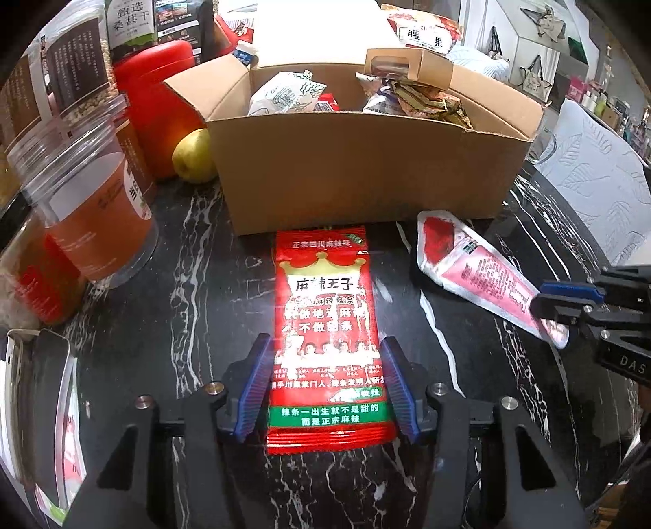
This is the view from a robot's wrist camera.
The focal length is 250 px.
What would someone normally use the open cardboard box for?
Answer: Storing or shipping items.
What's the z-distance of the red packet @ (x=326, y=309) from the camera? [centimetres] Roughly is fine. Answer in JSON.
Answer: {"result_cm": 13}
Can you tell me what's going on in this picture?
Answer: Black gripper jaws with blue pads reach toward a food packet with Chinese writing on a dark marbled surface, with an open cardboard box, plastic jars and other packages around it.
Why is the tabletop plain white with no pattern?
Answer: It isn't; it's black with white veining.
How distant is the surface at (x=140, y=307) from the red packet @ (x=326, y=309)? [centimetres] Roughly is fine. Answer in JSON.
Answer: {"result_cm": 13}
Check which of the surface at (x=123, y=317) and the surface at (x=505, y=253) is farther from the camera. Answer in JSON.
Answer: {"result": "surface at (x=505, y=253)"}
